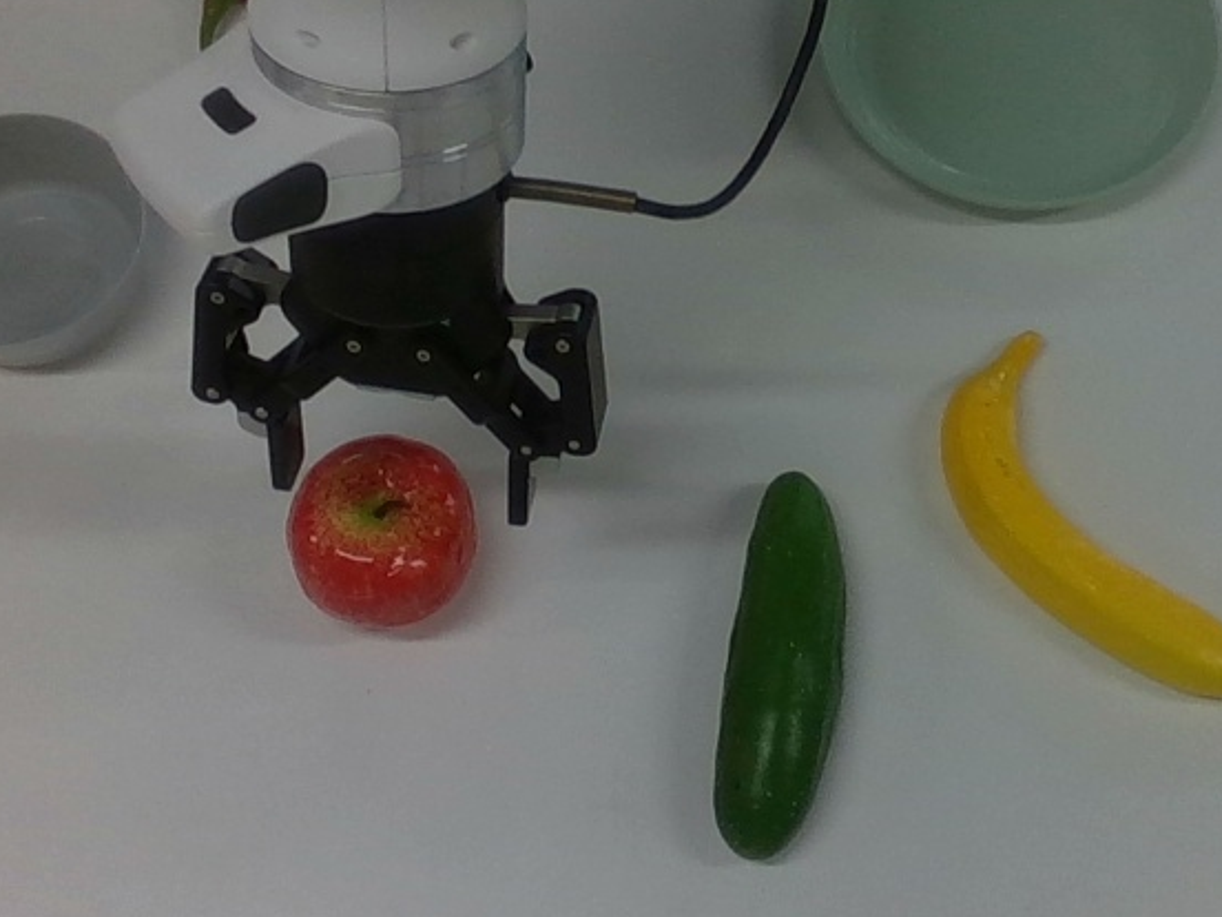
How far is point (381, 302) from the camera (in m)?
0.657
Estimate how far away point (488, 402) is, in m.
0.710
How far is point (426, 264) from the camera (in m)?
0.650
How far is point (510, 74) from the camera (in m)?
0.618
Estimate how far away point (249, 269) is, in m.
0.705
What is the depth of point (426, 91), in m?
0.597
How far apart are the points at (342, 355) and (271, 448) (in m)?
0.071
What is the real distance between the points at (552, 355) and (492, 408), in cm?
3.3
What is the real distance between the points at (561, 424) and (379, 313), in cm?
9.1
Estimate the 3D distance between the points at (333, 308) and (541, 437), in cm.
10.3
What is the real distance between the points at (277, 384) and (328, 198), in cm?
13.7
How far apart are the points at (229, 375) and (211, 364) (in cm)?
0.8
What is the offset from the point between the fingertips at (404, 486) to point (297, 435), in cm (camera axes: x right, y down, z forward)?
-4.1, -2.0, -0.4
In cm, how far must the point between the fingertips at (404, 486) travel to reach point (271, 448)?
5.4
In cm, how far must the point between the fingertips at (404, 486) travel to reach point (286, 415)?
5.5
